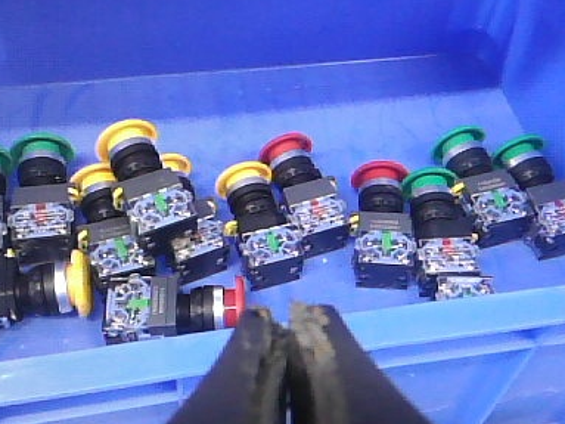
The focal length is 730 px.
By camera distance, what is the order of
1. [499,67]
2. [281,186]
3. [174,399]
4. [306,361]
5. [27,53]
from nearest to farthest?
1. [306,361]
2. [174,399]
3. [281,186]
4. [27,53]
5. [499,67]

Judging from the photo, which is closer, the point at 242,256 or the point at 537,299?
the point at 537,299

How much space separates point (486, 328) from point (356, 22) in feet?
1.10

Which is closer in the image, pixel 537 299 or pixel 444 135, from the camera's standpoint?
pixel 537 299

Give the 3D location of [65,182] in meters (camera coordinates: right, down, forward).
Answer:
(-0.135, -0.018, 0.453)

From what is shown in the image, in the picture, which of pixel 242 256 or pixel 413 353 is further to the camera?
pixel 242 256

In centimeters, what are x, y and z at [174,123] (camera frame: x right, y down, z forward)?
(-7.7, -6.3, 51.8)

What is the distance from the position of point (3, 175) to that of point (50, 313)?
9.9cm

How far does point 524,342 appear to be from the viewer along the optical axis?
281 mm

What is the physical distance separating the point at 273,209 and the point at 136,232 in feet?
0.29

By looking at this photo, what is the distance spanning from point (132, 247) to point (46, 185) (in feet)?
0.23

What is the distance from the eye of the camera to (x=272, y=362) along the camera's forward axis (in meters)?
0.09

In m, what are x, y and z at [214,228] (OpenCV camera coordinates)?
(-0.041, 0.010, 0.435)

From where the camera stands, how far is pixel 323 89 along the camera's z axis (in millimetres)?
550

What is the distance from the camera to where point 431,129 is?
0.53 meters

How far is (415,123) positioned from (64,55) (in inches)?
10.10

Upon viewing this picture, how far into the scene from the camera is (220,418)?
0.260ft

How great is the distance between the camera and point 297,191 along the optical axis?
0.45 m

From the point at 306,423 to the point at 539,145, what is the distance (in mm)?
435

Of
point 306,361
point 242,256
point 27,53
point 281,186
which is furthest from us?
point 27,53

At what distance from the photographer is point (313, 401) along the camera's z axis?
0.09 m

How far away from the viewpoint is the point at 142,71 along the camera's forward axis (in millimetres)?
536

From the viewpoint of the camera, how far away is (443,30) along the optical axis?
0.56 m
